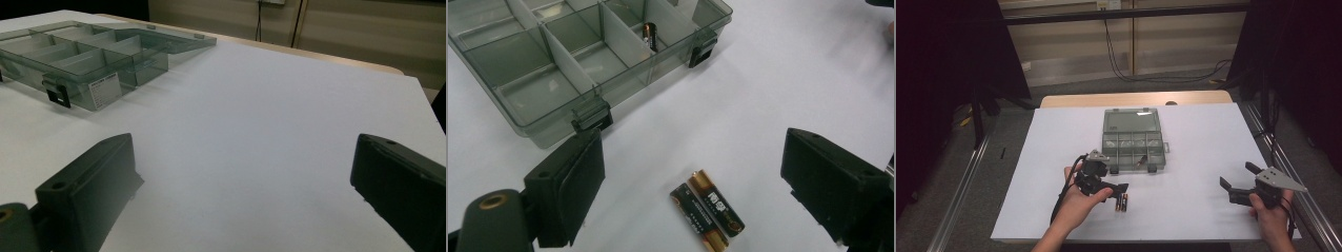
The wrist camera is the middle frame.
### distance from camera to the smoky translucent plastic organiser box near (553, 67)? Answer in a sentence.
Looking through the camera, the smoky translucent plastic organiser box near (553, 67) is about 188 millimetres away.

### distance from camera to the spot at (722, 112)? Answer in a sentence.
Looking through the camera, the spot at (722, 112) is about 209 millimetres away.

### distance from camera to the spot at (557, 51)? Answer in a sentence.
Looking through the camera, the spot at (557, 51) is about 161 millimetres away.

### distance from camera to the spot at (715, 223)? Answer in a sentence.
Looking through the camera, the spot at (715, 223) is about 156 millimetres away.

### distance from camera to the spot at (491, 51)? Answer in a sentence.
Looking through the camera, the spot at (491, 51) is about 144 millimetres away.

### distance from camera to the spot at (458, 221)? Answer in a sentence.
Looking through the camera, the spot at (458, 221) is about 133 millimetres away.

